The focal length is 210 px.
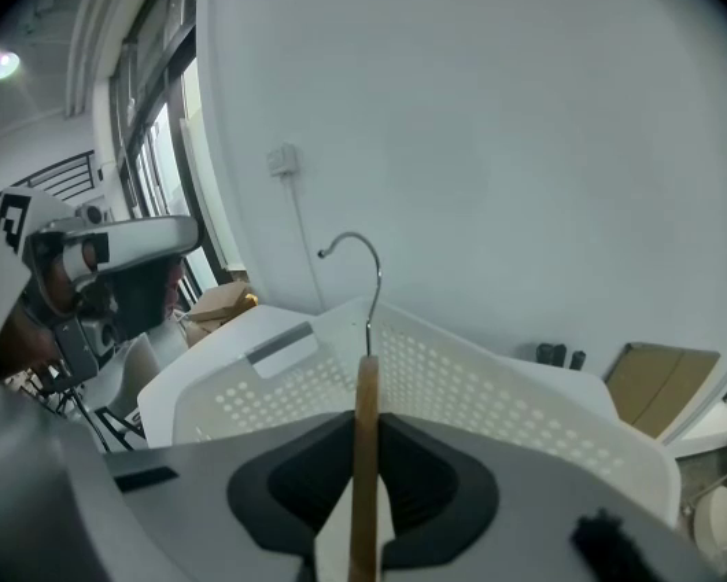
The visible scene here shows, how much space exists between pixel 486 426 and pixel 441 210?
17.62 inches

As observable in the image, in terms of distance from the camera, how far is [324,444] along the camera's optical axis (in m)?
0.071

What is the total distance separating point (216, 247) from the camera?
1451 mm

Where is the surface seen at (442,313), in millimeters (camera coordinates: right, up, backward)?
(231, -64, -577)

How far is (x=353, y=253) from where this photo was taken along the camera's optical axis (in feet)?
2.049

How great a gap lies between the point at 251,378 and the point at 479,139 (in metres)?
0.581

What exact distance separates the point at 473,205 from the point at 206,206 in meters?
1.776

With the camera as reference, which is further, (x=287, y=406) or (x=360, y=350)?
(x=360, y=350)

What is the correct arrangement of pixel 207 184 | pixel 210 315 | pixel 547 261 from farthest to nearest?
pixel 207 184 → pixel 210 315 → pixel 547 261

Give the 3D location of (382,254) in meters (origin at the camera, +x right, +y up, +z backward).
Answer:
(0.052, 0.104, -0.583)

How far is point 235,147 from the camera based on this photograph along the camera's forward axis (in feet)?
2.036

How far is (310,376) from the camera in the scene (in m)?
0.253

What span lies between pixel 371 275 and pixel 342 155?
13.58 inches

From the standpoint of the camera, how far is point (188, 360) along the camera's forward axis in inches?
22.01

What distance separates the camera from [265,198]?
2.204ft

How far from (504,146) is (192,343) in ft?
4.574

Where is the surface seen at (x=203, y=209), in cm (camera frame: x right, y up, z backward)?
(-122.1, 64.4, -133.1)

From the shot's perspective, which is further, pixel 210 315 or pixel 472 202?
pixel 210 315

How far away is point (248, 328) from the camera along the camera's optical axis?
2.251 feet

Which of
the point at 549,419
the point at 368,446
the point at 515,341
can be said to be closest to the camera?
the point at 368,446

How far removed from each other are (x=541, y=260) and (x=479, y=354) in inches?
16.60

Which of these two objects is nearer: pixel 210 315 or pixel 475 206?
pixel 475 206

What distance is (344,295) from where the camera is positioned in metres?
0.716
